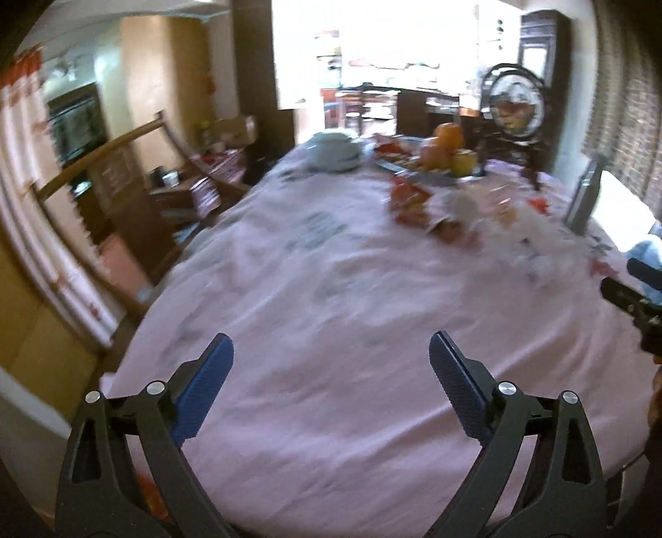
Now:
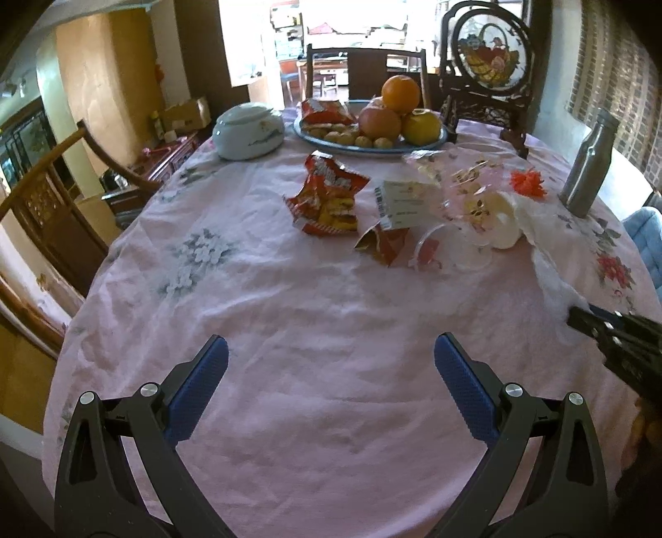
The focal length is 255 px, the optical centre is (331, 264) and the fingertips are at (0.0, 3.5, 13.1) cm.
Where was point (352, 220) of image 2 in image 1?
[425, 217]
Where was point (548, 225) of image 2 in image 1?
[551, 235]
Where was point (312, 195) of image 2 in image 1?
[400, 199]
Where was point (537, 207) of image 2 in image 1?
[543, 223]
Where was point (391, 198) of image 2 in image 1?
[453, 203]
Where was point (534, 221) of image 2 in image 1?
[541, 231]
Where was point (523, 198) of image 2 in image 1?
[534, 217]
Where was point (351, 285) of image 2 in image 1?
[430, 251]
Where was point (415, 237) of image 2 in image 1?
[465, 229]
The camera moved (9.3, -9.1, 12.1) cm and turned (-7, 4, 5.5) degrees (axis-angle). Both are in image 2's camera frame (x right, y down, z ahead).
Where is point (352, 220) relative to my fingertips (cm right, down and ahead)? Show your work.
In image 1: (425, 217)
Lens distortion: too large to triangulate
Estimated depth ≈ 26.2 cm
Right of the camera = (x − centre x) × depth / focal length = (352 − 331) × 26.2 / 255 = 2.2 cm
Down from the camera = (y − centre y) × depth / focal length = (220 − 264) × 26.2 / 255 = -4.5 cm
Offset = (right, down, depth) − fingertips = (2.2, -4.5, 26.2) − (0.0, 3.5, 13.1) = (2.2, -8.0, 13.1) cm
Between the fingers? no
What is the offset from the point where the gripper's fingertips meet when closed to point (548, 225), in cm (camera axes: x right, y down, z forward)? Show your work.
In image 1: (551, 235)
Lens distortion: too large to triangulate
Estimated depth ≈ 20.6 cm
Right of the camera ≈ 24.3 cm
Down from the camera ≈ -4.4 cm
Offset = (right, down, depth) − fingertips = (24.3, -4.4, 20.6) − (0.0, 3.5, 13.1) = (24.3, -7.9, 7.5) cm
Between the fingers? no
